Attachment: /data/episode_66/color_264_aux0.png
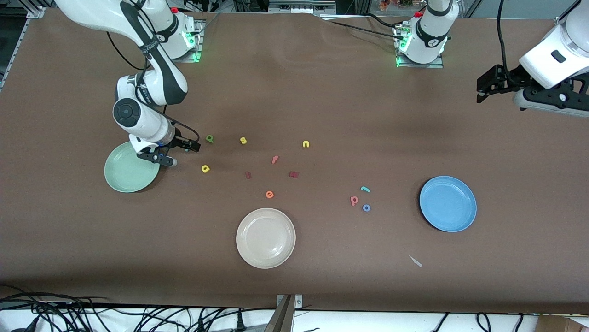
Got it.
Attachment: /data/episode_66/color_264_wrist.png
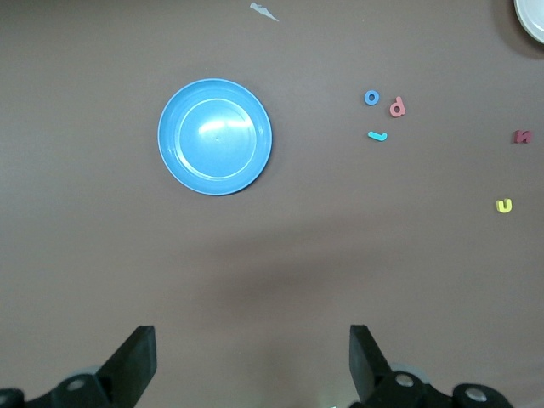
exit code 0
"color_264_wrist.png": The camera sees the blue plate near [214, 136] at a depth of 58.6 cm.
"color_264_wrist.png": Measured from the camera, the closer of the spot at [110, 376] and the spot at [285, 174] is the spot at [110, 376].
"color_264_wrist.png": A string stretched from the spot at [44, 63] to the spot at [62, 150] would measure 15.2 cm.
